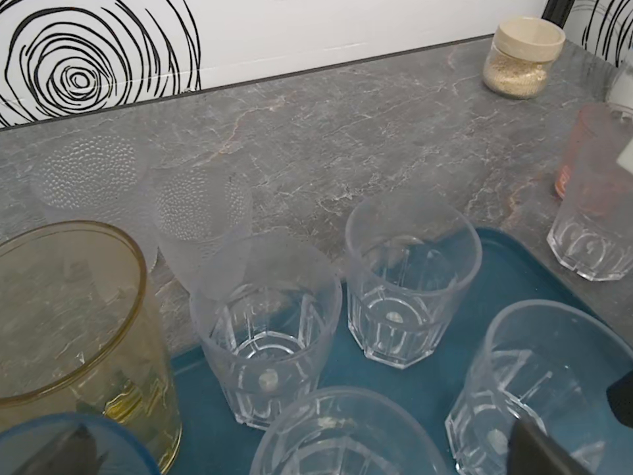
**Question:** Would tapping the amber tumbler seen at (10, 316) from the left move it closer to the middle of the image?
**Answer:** yes

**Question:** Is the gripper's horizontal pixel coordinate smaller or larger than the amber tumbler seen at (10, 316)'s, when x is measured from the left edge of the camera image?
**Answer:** larger

